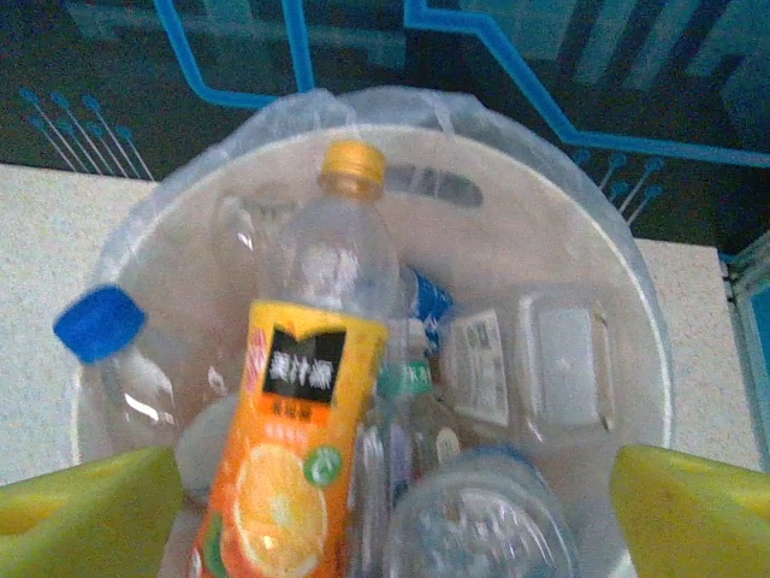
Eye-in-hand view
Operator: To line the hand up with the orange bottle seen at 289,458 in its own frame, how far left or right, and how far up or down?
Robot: Left: 39 millimetres, down: 64 millimetres.
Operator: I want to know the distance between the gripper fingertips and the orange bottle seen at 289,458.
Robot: Approx. 100 millimetres.
